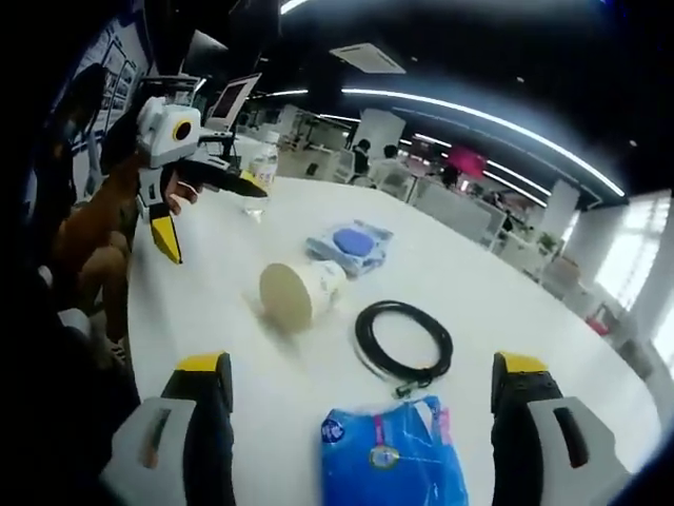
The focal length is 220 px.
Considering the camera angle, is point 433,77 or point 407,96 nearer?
point 433,77

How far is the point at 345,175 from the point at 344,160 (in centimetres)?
29.1

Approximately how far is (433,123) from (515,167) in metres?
2.113

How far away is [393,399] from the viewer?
0.187 metres

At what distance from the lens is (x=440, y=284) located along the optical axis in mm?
446

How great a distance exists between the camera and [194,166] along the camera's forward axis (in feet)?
0.685

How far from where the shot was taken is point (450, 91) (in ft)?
9.191

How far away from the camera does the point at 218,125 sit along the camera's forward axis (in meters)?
0.605

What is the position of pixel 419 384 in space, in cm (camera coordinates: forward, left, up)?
(20.5, -6.2, -13.6)

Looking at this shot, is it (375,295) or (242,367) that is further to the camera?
(375,295)

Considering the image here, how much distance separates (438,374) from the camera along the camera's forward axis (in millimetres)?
219

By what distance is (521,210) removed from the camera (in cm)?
429.1

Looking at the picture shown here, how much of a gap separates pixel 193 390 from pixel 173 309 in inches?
7.13

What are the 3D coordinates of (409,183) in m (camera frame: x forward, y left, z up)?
(3.328, -0.749, 1.138)

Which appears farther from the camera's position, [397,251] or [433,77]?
[433,77]

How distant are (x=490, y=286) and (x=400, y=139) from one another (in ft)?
15.662

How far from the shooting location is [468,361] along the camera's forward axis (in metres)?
0.263

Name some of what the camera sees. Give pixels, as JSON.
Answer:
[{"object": "blue packet", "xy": [392, 464]}]
